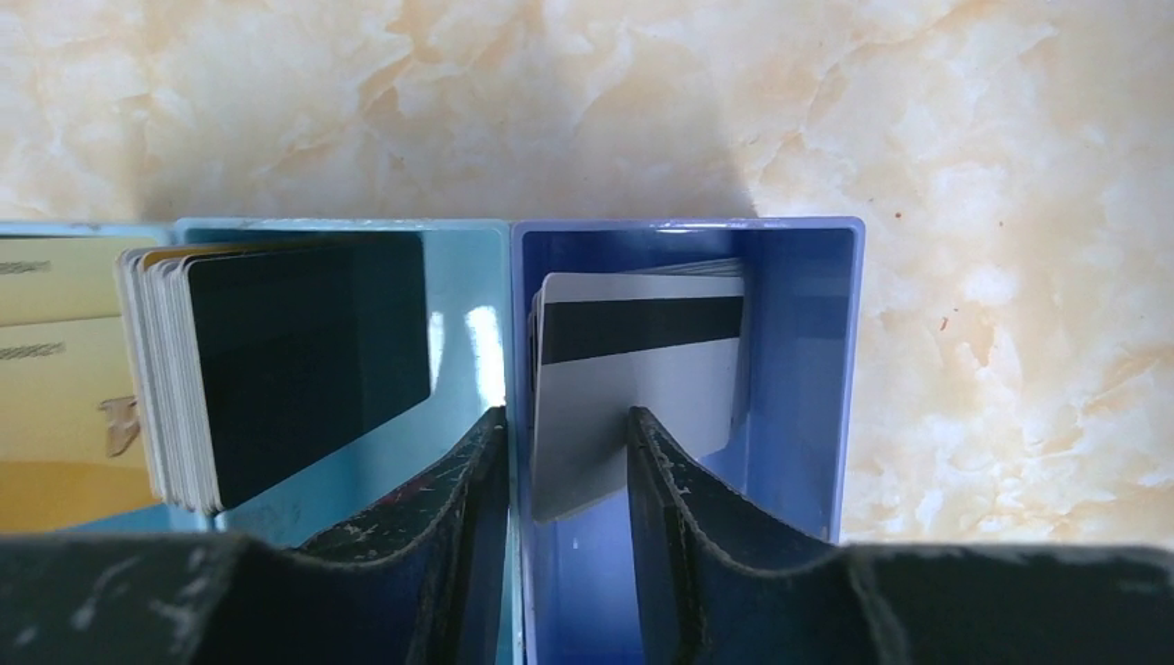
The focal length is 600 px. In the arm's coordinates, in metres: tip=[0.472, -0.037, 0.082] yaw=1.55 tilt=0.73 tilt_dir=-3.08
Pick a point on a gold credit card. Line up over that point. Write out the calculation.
Gold credit card: pixel (58, 287)
Spot straight below the gripper: (571, 419)
Offset right in the picture: about -0.125 m
Offset up in the picture: about 0.031 m
Picture right, in the arm's axes = (cos(yaw), sin(yaw)) = (cos(1.55), sin(1.55)) = (0.021, 1.000)
Picture up, in the arm's axes = (-sin(yaw), cos(yaw)) = (-1.000, 0.021)
Move = offset right * picture right + offset up * picture up = -0.125 * (0.021, 1.000) + 0.031 * (-1.000, 0.021) = (-0.034, -0.124) m
Goal = tip + move = (0.472, -0.037) + (-0.034, -0.124) = (0.438, -0.161) m
Length of the move = sqrt((-0.034)^2 + (-0.124)^2) = 0.129 m
Lined up before the move (within 0.02 m)? 0.129 >= 0.02, so no
